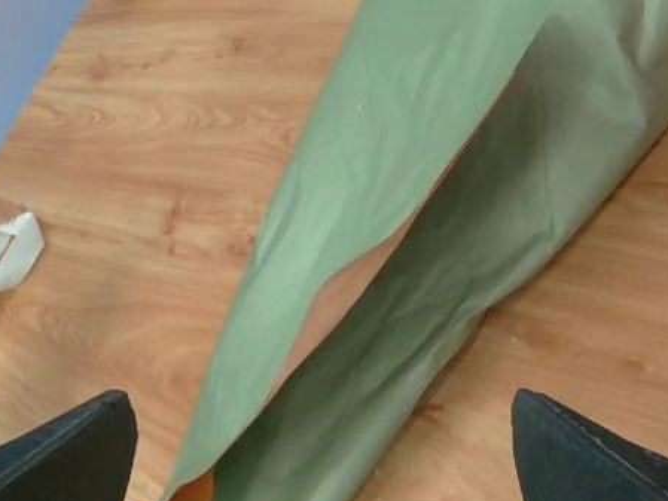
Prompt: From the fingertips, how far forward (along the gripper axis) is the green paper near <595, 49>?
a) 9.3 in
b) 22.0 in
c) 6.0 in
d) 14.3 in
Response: a)

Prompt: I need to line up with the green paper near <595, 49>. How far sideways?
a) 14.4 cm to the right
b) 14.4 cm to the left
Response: a)

